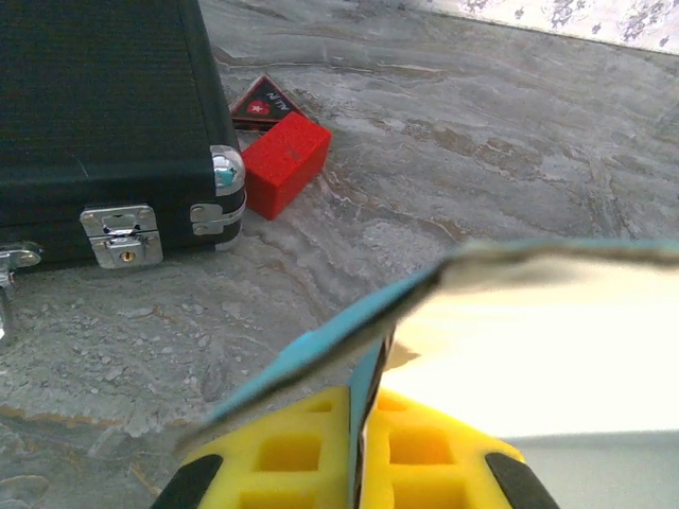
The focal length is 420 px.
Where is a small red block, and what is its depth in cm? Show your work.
Position in the image: (286, 158)
Opposite edges: (258, 139), (305, 185)
Size in pixels = √((305 − 258)² + (185 − 139)²) = 66 px
True size ≈ 3.9 cm
Distance = focal length × true size ÷ size in pixels = 420 × 3.9 ÷ 66 = 24.8 cm
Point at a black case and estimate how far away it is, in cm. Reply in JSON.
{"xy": [123, 172], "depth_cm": 15.9}
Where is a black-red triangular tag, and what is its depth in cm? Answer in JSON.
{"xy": [265, 105], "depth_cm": 28.7}
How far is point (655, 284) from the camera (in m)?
0.213
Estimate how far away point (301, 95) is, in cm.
31.7
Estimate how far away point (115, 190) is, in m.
0.159
